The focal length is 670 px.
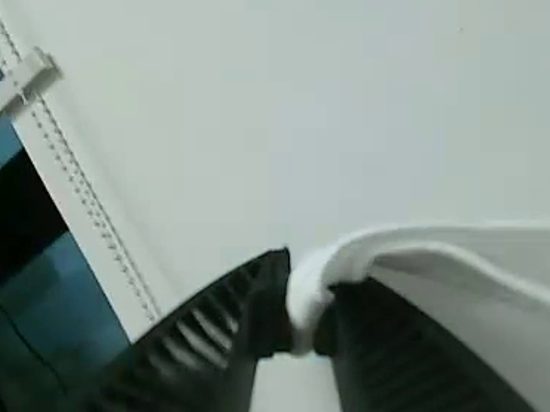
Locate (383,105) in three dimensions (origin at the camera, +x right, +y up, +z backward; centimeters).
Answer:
(9.4, 8.7, -57.0)

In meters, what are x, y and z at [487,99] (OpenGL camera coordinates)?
(0.173, 0.087, -0.528)

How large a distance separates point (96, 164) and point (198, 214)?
0.448 ft

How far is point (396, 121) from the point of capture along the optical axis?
0.56m

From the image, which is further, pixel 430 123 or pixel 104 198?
pixel 104 198

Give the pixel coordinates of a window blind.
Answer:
[368,19]

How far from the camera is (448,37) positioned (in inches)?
21.24

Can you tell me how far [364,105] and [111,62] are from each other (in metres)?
0.28

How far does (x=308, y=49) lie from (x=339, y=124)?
0.250 feet

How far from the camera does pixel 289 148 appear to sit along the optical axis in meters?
0.61

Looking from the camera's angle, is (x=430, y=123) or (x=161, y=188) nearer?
(x=430, y=123)

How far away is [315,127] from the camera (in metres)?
0.60

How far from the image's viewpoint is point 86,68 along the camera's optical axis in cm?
72.0

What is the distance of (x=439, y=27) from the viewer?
54.2 centimetres

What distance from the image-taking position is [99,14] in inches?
27.86

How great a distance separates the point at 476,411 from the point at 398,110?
495mm

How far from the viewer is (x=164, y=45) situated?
26.44 inches

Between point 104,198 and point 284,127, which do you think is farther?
point 104,198
